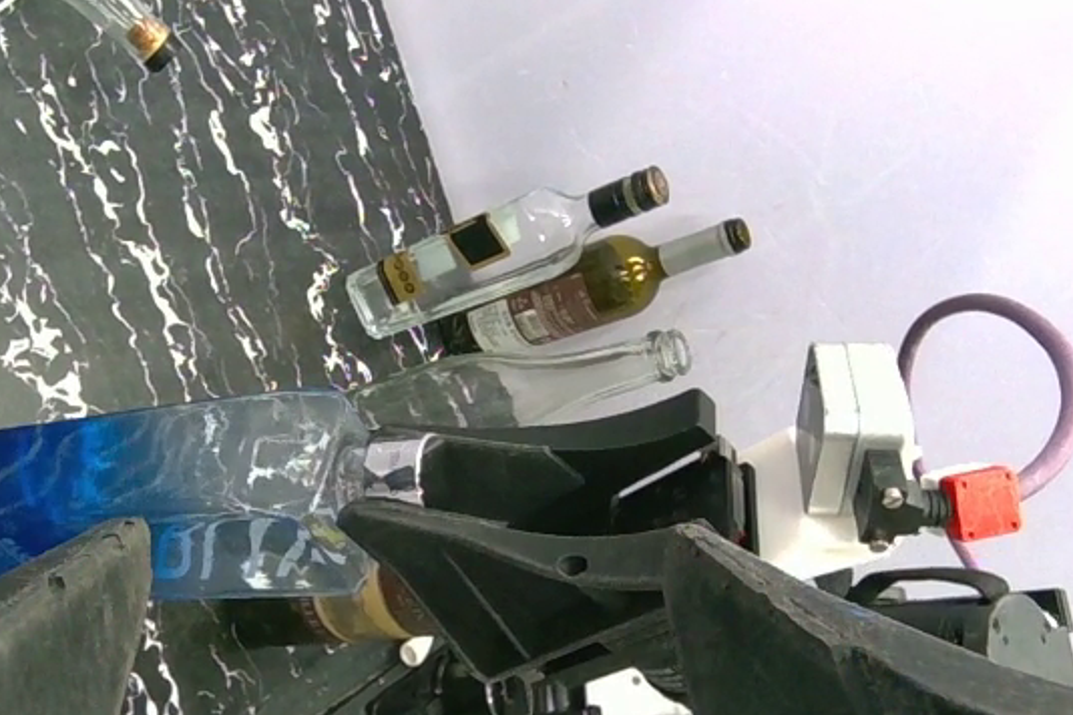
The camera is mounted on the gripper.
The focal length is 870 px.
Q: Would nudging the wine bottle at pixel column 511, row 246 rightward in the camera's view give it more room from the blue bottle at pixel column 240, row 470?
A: yes
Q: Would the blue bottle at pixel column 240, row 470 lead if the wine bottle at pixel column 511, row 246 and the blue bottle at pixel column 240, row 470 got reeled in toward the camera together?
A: yes
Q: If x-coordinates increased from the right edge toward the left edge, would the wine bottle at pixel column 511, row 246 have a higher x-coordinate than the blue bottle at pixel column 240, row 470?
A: no
